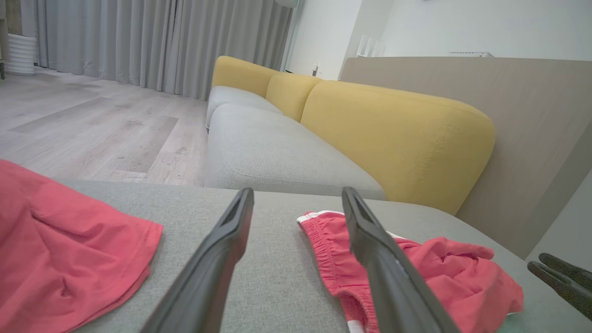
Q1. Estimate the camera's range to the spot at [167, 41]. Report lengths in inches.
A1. Its depth is about 113.5in.

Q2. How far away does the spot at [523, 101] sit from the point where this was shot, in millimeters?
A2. Looks like 735mm.

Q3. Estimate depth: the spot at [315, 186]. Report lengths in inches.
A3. Maybe 25.8in.

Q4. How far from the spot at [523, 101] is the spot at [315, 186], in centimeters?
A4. Around 77.7cm.

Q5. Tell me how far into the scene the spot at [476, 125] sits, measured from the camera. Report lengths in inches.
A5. About 27.9in.

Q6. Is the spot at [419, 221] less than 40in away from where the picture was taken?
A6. yes

